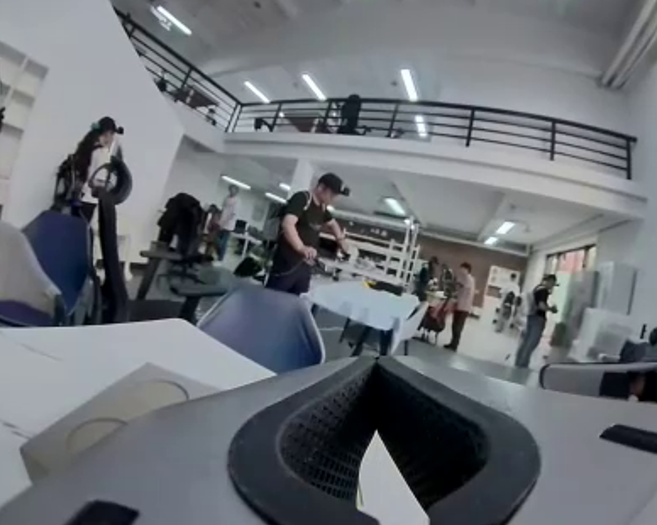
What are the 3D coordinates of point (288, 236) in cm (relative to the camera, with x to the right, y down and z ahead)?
(-29.3, -19.0, 188.5)

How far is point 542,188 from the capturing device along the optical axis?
102.44 inches

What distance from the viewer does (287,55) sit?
469.3 cm

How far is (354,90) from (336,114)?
2253mm

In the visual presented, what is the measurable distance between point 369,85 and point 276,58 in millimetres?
2321

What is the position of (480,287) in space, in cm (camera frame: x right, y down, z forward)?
(324.3, 59.4, 496.9)

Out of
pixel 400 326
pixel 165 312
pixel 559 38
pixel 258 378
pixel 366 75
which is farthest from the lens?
pixel 366 75

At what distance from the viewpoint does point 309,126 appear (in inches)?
176.17

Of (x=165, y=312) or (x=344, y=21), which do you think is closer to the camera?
(x=165, y=312)

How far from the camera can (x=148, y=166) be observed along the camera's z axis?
2.75 m

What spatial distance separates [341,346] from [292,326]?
75.35 inches

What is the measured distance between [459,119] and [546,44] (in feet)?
7.14

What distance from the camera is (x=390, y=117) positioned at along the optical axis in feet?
12.84

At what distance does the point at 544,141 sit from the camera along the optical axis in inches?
105.08

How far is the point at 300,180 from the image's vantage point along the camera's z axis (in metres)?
4.10

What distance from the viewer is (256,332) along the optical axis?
2.987 feet

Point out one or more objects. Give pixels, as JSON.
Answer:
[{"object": "black-railed mezzanine gallery", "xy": [432, 117]}]

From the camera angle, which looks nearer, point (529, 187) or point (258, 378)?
point (258, 378)
